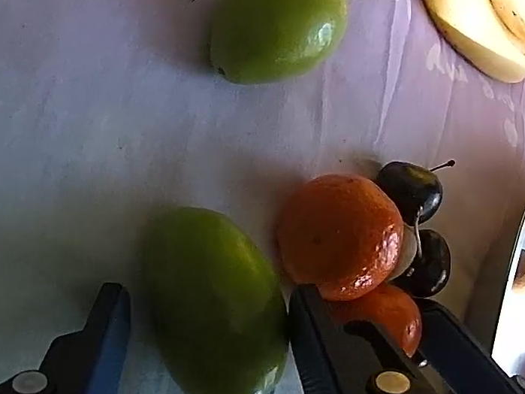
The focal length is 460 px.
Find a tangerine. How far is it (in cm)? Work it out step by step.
Location: (339, 230)
Opposite edges: (294, 281), (383, 192)
Size in the image = √((383 − 294)² + (281 − 192)²) = 126 px
True size ≈ 3.9 cm
Distance from the camera = focal length × true size ÷ size in the image = 460 × 3.9 ÷ 126 = 14.2 cm
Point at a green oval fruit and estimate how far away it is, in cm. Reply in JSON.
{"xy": [213, 294], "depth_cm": 10.7}
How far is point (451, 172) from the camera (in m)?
0.205
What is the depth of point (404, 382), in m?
0.074
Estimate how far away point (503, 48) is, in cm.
22.3
